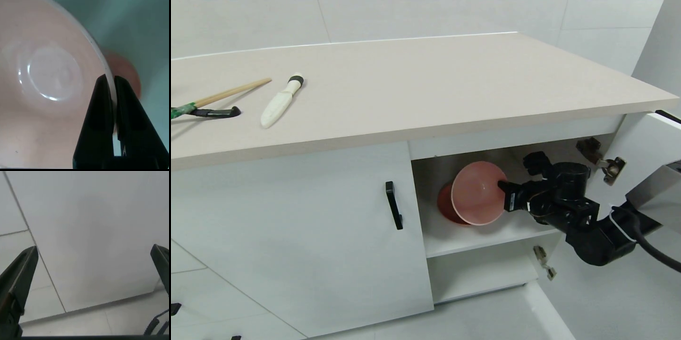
> Let me know the depth of the point at (75, 88). (Unit: cm)
15.9 centimetres.
> Let me know the depth of the point at (36, 54). (Unit: cm)
16.4 centimetres.
> Let me know the depth of the point at (75, 52). (Unit: cm)
14.2 centimetres.
> Let me know the depth of the point at (71, 86). (Unit: cm)
16.1 centimetres.
> Let me know the depth of the point at (13, 93). (Unit: cm)
17.7 centimetres.
> Let me know the depth of the point at (116, 98). (Unit: cm)
9.8 centimetres.
> From the camera, how far is the point at (107, 40) in cm?
30.9 centimetres.
> What distance separates the point at (116, 98) from the point at (75, 88) in cm?
6.8 centimetres.
